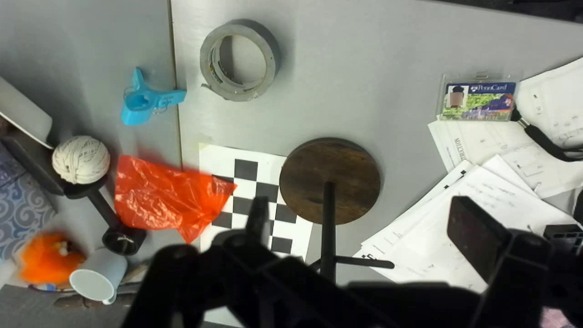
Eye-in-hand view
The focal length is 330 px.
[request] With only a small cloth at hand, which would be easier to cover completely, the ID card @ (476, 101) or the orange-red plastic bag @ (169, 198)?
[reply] the ID card
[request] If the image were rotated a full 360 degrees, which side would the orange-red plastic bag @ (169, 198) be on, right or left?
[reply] left
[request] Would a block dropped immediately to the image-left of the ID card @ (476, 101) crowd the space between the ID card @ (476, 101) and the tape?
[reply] yes
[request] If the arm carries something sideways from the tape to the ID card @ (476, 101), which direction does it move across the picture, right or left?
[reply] right
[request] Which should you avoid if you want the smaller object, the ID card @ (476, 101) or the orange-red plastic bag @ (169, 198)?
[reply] the orange-red plastic bag
